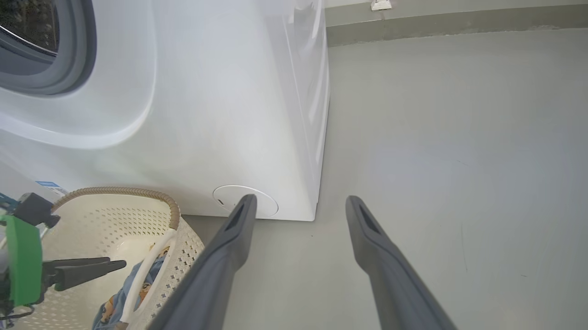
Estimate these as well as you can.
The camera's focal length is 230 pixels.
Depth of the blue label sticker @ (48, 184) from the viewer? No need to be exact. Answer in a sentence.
In this image, the depth of the blue label sticker @ (48, 184) is roughly 43 centimetres.
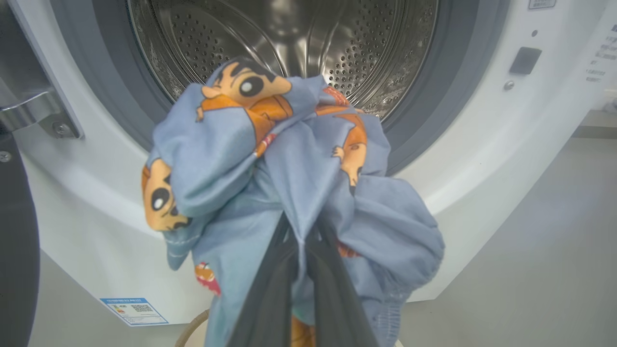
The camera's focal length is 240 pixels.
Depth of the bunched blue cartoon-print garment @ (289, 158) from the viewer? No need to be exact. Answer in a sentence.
In this image, the depth of the bunched blue cartoon-print garment @ (289, 158) is roughly 9 centimetres.
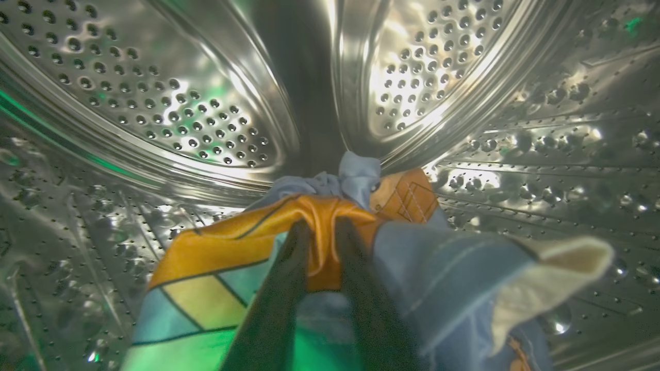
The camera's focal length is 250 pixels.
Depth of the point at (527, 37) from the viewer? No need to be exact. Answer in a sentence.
In this image, the depth of the point at (527, 37) is roughly 20 centimetres.
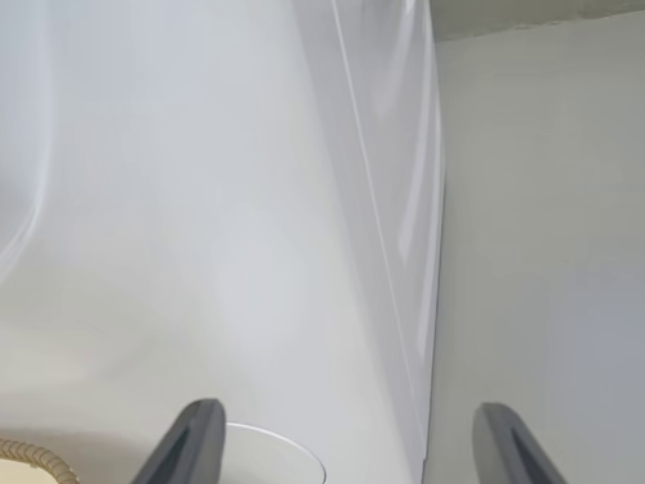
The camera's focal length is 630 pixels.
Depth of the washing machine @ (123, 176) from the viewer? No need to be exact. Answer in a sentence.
In this image, the depth of the washing machine @ (123, 176) is roughly 24 centimetres.
